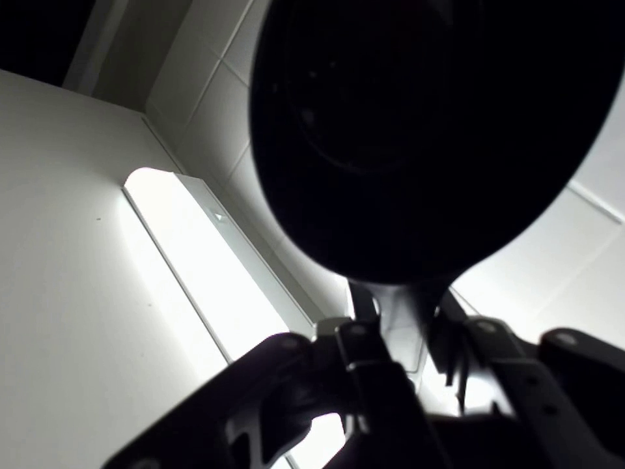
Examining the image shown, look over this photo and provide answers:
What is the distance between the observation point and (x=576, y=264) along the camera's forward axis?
337 millimetres

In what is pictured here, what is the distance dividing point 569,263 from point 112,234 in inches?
14.10

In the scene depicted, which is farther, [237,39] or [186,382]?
[237,39]

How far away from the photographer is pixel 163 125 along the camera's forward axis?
63.0 centimetres

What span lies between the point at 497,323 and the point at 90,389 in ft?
0.805

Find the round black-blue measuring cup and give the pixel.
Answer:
(431,131)

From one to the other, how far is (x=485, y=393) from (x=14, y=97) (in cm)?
52.6

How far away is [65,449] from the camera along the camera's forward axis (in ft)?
0.805

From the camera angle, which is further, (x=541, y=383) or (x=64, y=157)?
(x=64, y=157)

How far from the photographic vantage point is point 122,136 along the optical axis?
554 mm

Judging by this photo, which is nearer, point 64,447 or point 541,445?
point 541,445

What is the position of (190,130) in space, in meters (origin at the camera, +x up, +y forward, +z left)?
(0.131, 0.601, 0.154)

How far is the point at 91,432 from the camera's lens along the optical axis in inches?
10.26

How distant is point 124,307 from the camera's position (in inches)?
13.67

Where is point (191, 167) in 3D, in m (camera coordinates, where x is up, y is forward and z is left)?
(0.083, 0.591, 0.150)

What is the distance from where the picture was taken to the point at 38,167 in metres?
0.411

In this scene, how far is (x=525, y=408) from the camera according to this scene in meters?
0.086

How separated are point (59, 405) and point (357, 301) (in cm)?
20.5
